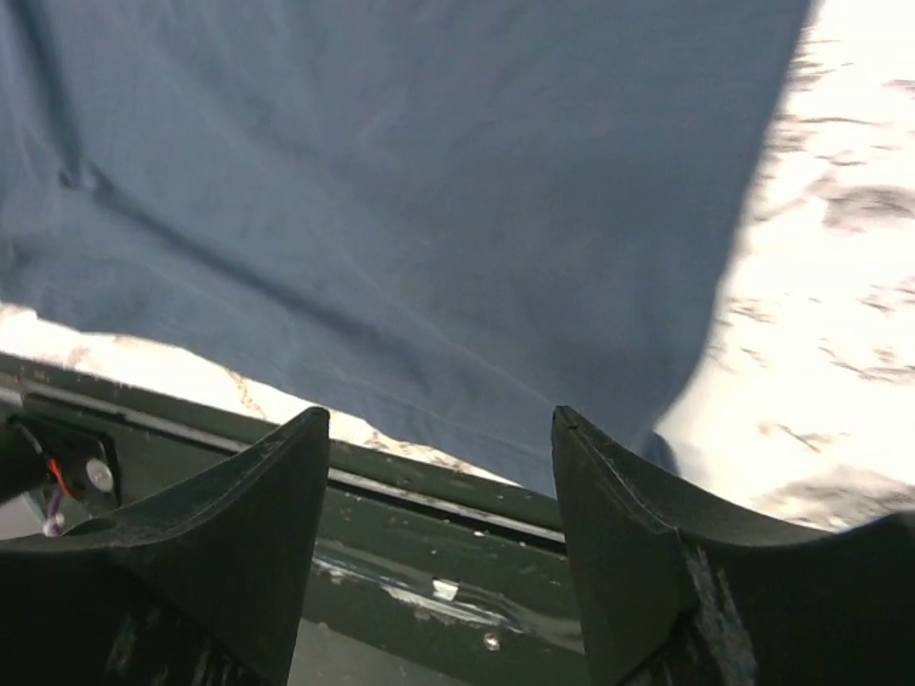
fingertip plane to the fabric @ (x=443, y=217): 0.134 m
